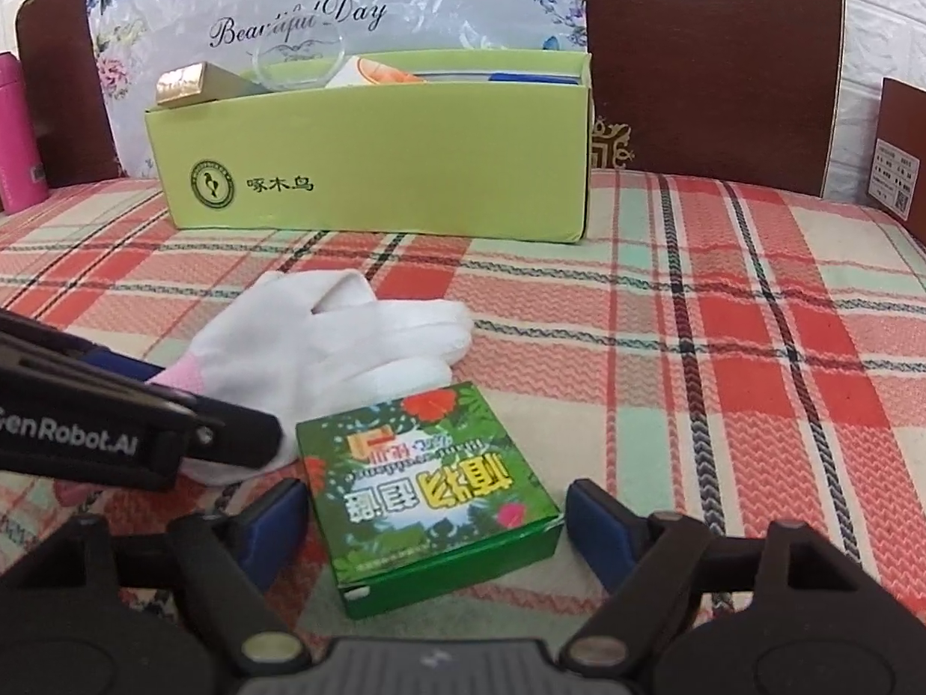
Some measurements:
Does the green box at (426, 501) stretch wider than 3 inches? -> no
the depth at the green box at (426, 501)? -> 5.1 inches
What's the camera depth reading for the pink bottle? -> 19.3 inches
